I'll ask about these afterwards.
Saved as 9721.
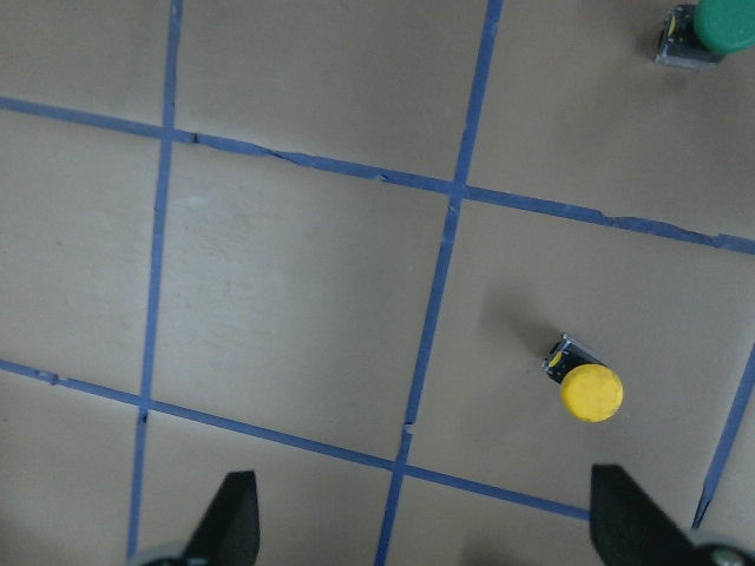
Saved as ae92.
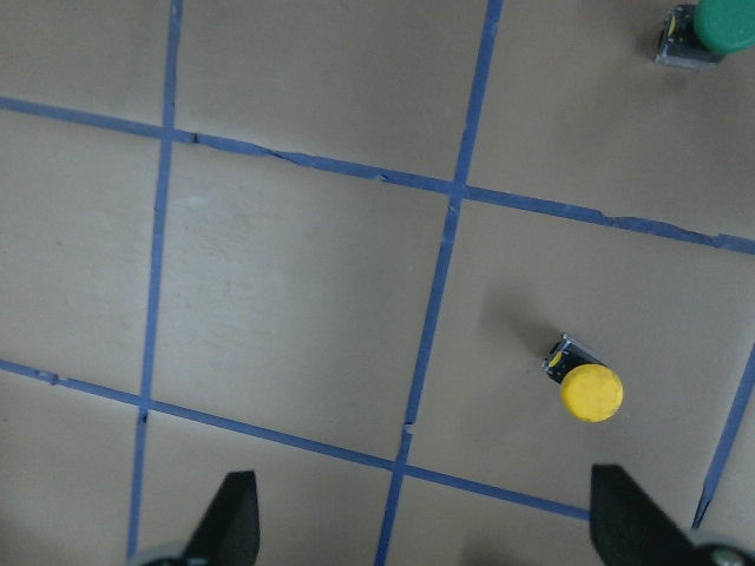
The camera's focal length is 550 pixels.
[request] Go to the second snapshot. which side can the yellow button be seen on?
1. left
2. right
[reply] 2
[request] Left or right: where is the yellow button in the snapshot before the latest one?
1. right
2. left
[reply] 1
